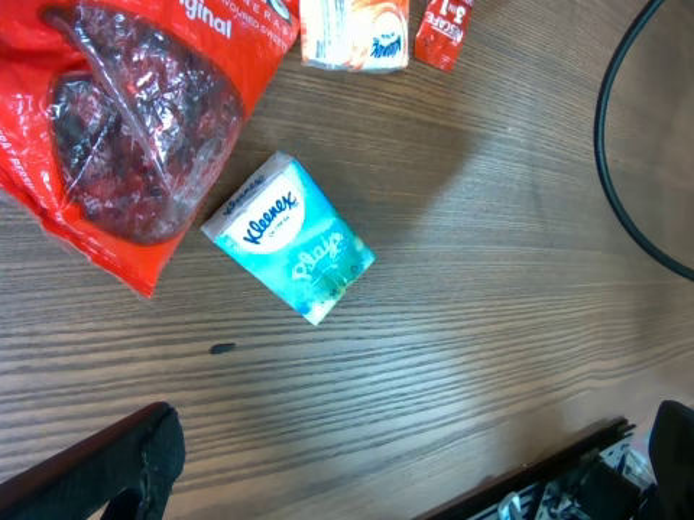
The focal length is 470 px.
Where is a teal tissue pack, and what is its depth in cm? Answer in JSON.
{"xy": [279, 230], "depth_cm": 21.1}
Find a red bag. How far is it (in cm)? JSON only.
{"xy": [109, 87], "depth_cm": 13.7}
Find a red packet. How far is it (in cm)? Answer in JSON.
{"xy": [440, 36], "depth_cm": 26.0}
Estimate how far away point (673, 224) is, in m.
0.559
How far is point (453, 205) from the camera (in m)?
0.319
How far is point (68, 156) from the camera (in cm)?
14.5
